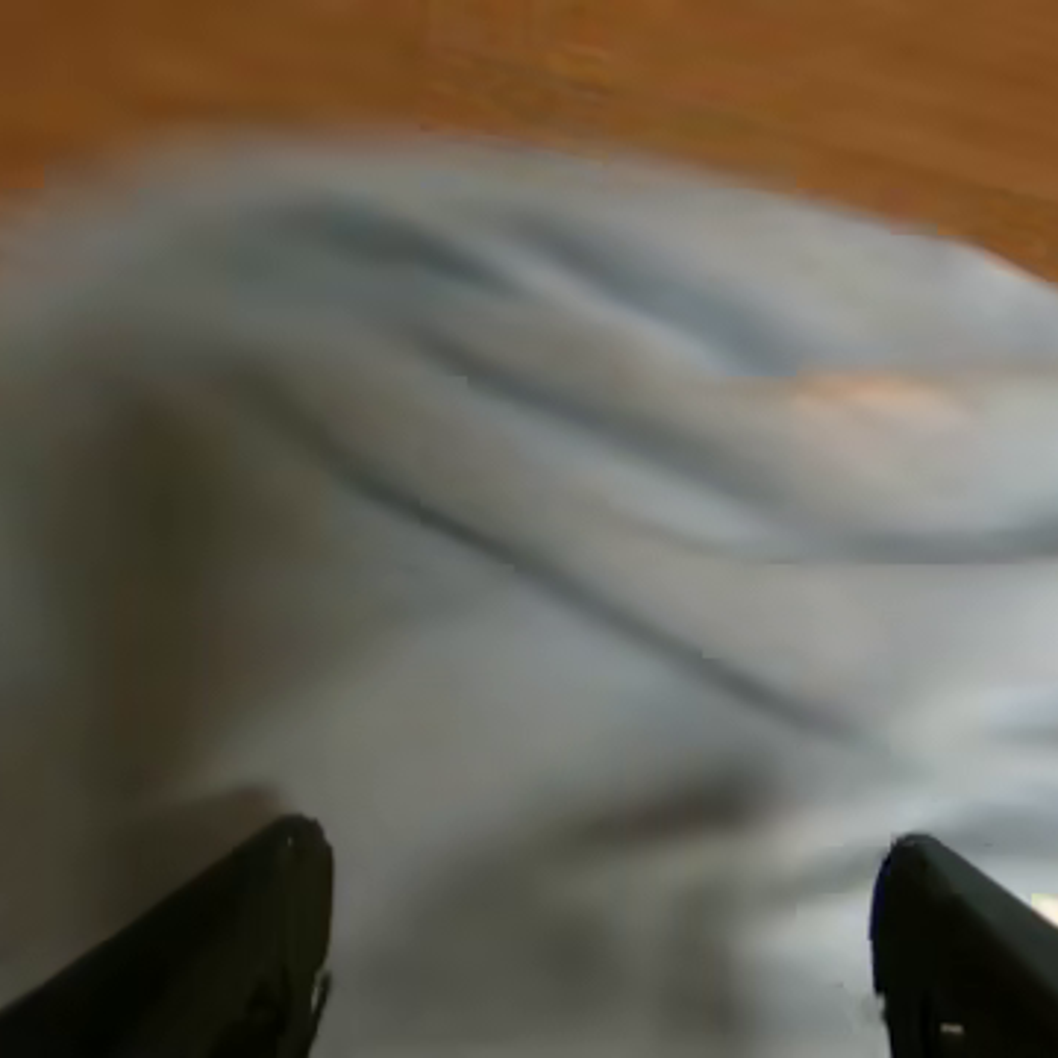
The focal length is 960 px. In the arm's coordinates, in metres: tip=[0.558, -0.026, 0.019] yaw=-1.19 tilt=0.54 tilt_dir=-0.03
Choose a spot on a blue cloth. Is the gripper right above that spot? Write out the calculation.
Blue cloth: at (639, 589)
Going straight down, the gripper lands at: (557, 808)
Error right in the image ≈ 0.010 m
Error up in the image ≈ 0.027 m
Image right, in the arm's axes = (cos(yaw), sin(yaw)) = (cos(-1.19), sin(-1.19)) = (0.372, -0.928)
Image up, in the arm's axes = (-sin(yaw), cos(yaw)) = (0.928, 0.372)
Move = error right × image right + error up × image up = 0.010 × (0.372, -0.928) + 0.027 × (0.928, 0.372) = (0.029, 0.001) m
Goal = tip + move = (0.558, -0.026) + (0.029, 0.001) = (0.587, -0.025) m
Distance to move = √(0.029² + 0.001²) = 0.029 m
Lined up (within 0.02 m)? 0.029 ≥ 0.02, so no
